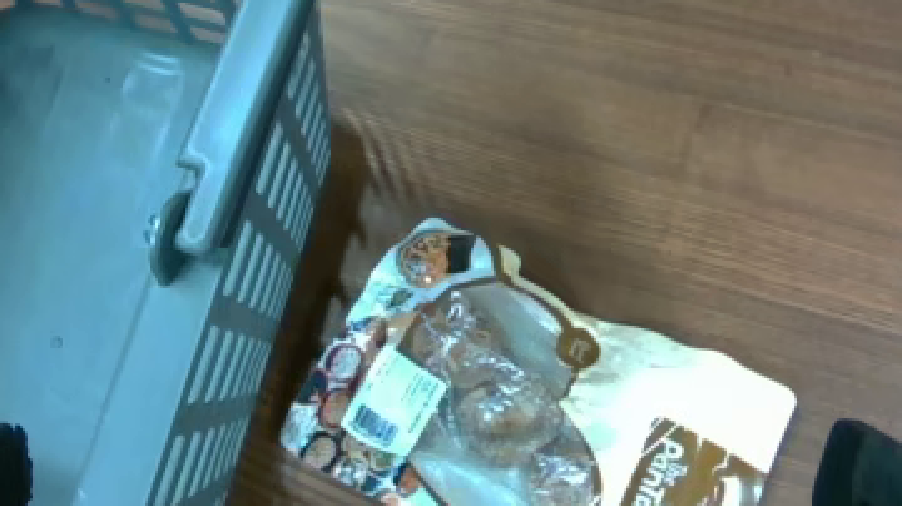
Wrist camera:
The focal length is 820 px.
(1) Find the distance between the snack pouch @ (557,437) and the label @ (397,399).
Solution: approx. 83mm
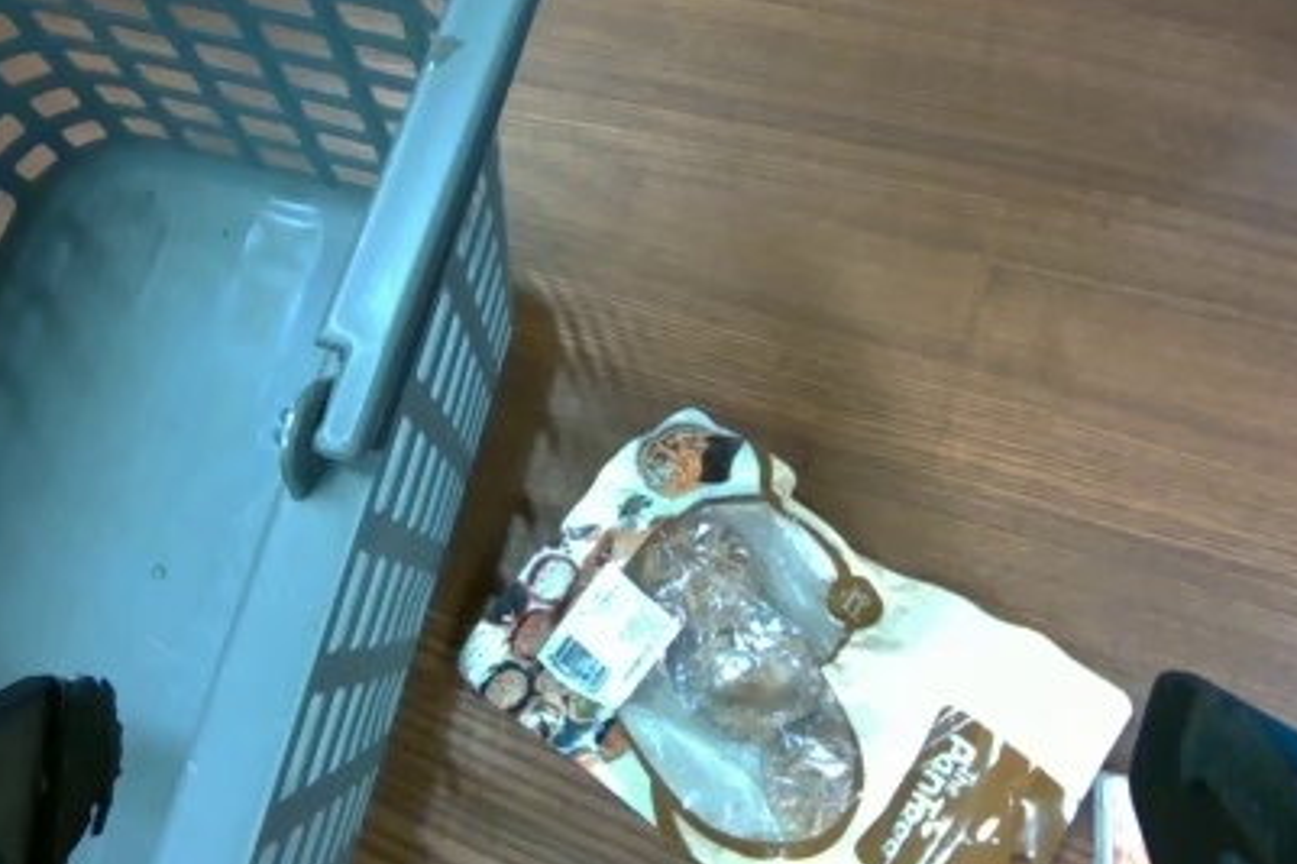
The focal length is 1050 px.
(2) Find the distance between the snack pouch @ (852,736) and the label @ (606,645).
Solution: approx. 101mm
